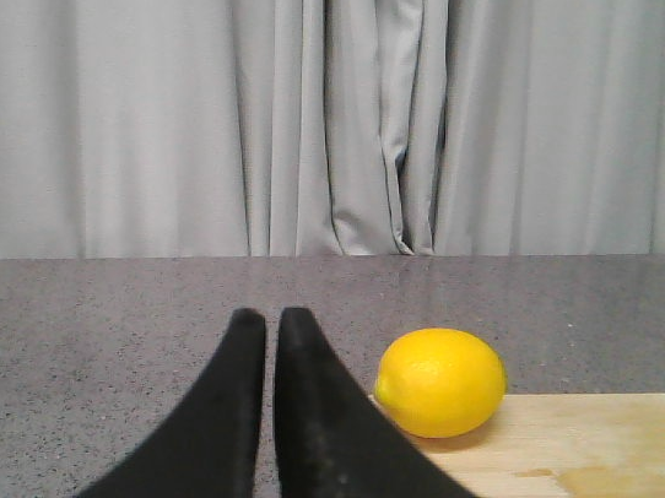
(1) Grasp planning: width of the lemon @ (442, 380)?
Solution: 7.7 centimeters
